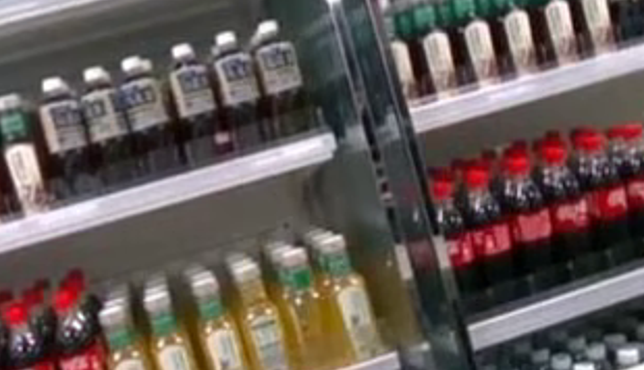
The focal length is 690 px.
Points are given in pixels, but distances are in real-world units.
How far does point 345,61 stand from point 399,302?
35.4cm

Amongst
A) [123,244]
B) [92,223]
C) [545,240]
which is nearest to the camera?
[92,223]

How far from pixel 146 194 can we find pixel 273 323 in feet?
0.900

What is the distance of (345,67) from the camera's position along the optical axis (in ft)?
3.227

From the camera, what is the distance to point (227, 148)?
42.84 inches

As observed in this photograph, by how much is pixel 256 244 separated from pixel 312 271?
20.6cm

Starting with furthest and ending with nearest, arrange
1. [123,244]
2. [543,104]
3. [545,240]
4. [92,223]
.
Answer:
[543,104] > [123,244] > [545,240] > [92,223]

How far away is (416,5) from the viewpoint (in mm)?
1168

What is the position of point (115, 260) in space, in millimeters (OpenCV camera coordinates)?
(-404, 147, 1293)

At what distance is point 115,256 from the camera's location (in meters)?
1.292

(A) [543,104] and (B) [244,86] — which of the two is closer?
(B) [244,86]

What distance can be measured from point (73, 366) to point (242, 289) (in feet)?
0.911

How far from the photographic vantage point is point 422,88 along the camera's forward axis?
3.828ft

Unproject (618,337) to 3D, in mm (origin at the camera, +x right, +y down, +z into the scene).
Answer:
(525, 276, 1277)

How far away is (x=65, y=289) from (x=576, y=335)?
927mm

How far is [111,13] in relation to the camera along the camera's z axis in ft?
3.811

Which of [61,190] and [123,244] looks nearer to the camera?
[61,190]

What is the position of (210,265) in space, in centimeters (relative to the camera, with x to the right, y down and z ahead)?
(-21.8, 15.5, 130.6)

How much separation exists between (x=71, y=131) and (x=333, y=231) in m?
0.476

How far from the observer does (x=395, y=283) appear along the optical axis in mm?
1011

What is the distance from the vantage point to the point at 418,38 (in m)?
1.167

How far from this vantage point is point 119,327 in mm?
992
